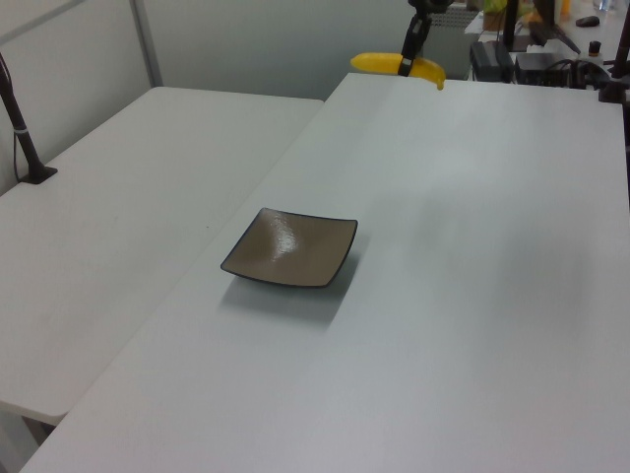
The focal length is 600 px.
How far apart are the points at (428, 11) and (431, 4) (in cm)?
1.3
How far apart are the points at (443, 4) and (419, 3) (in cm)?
4.3
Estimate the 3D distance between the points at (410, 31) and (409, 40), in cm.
2.2
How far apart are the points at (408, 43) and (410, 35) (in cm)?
1.8
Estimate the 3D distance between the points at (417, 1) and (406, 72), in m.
0.13
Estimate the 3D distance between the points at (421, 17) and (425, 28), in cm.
3.0
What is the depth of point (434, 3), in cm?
107.7
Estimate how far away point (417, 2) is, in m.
1.08
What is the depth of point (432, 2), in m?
1.07
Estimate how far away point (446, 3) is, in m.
1.09
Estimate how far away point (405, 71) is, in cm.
116.3
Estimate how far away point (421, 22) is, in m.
1.10
